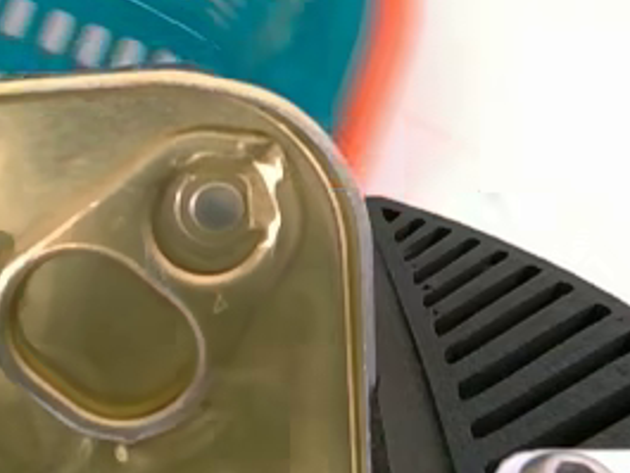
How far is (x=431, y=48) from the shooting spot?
29.8cm

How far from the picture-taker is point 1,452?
94mm

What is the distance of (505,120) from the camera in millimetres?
302

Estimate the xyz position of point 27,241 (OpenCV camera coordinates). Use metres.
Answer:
(-0.029, 0.001, 0.091)

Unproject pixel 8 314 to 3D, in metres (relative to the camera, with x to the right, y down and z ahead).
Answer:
(-0.031, 0.008, 0.091)

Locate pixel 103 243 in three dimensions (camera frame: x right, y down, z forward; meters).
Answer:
(-0.021, 0.001, 0.093)

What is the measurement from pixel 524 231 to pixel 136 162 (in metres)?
0.228

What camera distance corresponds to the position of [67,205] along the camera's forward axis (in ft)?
0.299

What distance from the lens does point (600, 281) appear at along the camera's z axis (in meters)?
0.309

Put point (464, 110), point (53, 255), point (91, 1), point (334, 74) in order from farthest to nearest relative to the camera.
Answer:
1. point (91, 1)
2. point (464, 110)
3. point (334, 74)
4. point (53, 255)

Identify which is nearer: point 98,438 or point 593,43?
point 98,438

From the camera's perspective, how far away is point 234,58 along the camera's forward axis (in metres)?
0.386

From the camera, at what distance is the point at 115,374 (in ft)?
0.313

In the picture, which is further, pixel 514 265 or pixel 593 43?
pixel 593 43

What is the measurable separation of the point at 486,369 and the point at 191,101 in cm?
3.8

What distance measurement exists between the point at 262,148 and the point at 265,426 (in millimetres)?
29

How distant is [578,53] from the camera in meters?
0.305

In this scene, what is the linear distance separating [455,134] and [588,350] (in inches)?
8.41

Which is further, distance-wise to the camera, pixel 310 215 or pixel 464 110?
pixel 464 110

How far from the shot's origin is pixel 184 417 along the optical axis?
0.319 ft

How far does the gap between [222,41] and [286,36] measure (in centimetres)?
11.4

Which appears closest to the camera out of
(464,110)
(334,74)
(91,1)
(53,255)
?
(53,255)

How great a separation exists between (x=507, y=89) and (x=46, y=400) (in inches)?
9.23
